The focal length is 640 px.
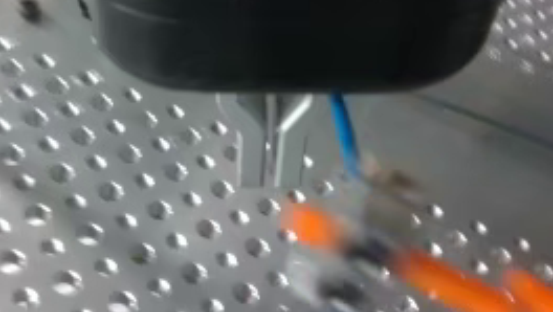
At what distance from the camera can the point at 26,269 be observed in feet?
0.705

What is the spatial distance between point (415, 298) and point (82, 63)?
0.560 feet

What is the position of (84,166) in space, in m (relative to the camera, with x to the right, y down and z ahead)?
(-0.075, 0.004, 0.246)

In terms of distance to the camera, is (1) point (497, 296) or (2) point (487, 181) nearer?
(1) point (497, 296)

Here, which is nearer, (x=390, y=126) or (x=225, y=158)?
(x=225, y=158)

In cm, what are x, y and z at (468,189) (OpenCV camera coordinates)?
(8.7, 1.5, 30.0)

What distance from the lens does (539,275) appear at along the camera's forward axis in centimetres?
28.2

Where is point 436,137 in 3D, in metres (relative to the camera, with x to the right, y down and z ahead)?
(0.077, -0.009, 0.315)

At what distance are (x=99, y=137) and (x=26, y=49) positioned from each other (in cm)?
5.6

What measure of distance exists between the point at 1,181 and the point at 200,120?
0.087 meters

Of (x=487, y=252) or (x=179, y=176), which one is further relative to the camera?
(x=487, y=252)

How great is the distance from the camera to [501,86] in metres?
0.353

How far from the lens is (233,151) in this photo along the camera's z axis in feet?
0.891

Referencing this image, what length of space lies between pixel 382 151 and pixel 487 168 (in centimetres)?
5.3

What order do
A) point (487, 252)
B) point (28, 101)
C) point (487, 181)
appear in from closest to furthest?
point (28, 101), point (487, 252), point (487, 181)

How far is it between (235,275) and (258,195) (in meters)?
0.038

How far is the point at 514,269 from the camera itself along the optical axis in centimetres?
28.0

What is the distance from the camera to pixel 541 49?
38.6 centimetres

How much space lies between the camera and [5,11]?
280mm

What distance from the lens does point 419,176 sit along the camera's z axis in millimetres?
296

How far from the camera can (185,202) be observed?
250 mm

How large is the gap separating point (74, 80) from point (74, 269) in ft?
0.290

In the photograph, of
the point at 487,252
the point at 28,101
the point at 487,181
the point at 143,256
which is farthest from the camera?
the point at 487,181
